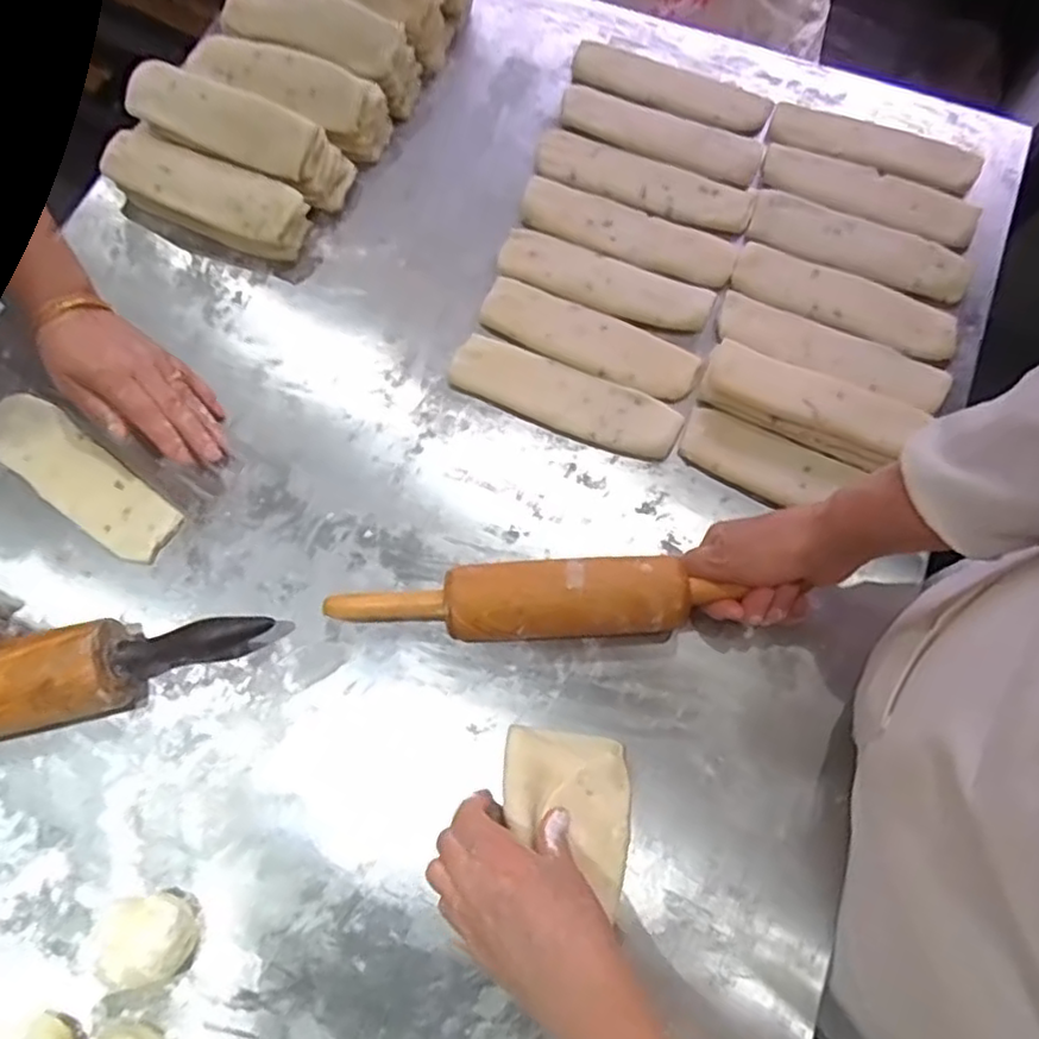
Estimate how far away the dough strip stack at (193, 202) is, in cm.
63.5
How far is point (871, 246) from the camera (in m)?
0.630
